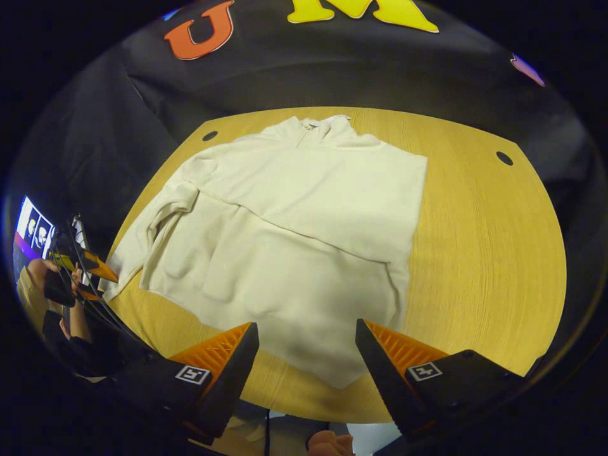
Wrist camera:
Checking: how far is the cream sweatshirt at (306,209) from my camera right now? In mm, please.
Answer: approx. 303 mm
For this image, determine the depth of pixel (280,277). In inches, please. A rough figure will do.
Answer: approx. 10 in
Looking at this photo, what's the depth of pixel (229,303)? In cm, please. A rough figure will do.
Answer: approx. 25 cm
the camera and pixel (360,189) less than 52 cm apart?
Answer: yes
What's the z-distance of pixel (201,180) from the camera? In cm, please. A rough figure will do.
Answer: approx. 39 cm
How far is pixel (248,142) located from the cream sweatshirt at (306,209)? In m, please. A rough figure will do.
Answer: approx. 0.27 m
